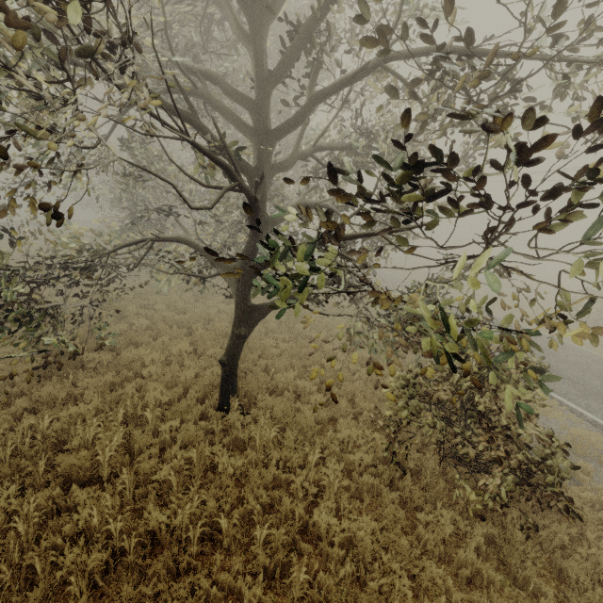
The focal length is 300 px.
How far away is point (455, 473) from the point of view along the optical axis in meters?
5.75

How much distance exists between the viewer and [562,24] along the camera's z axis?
2.98 m

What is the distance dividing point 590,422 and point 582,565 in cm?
586

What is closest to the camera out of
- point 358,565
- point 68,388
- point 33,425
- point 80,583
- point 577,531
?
point 80,583

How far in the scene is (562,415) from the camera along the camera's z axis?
354 inches

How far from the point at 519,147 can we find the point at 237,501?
20.1 ft

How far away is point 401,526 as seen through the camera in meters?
5.20

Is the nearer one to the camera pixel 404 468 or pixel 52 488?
pixel 52 488

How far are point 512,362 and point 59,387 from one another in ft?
27.8

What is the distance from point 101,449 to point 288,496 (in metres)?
3.38

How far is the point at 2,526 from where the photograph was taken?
13.9 feet

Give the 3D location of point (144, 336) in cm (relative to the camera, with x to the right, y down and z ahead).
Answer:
(-525, 118, 1009)

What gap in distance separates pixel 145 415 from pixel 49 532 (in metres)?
2.53

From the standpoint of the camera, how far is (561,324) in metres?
2.63

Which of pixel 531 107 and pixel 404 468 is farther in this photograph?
pixel 404 468

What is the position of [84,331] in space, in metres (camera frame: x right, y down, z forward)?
(-6.93, 0.95, 9.62)

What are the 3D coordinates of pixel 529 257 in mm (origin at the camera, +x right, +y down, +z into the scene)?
(2078, -398, 2742)

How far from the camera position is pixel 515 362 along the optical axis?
8.15 feet

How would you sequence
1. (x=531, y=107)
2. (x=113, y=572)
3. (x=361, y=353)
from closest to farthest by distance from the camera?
(x=531, y=107) < (x=113, y=572) < (x=361, y=353)

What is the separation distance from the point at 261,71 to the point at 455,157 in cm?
509

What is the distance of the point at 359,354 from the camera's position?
11.0 m

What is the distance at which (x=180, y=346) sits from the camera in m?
9.34

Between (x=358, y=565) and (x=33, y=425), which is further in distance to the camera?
(x=33, y=425)
